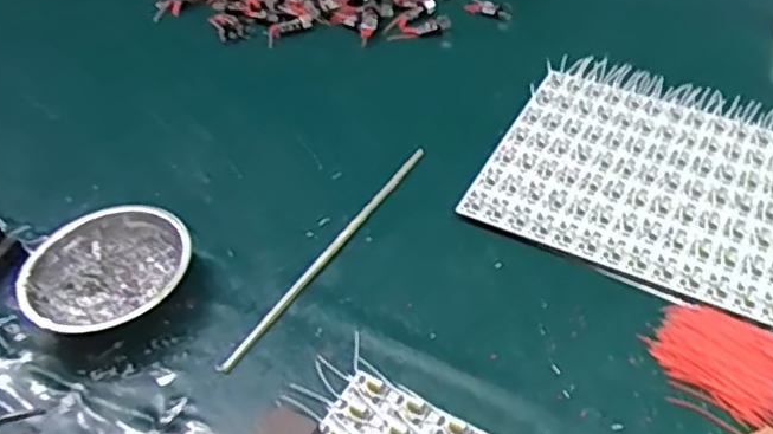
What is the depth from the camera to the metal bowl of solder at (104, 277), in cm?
61.9
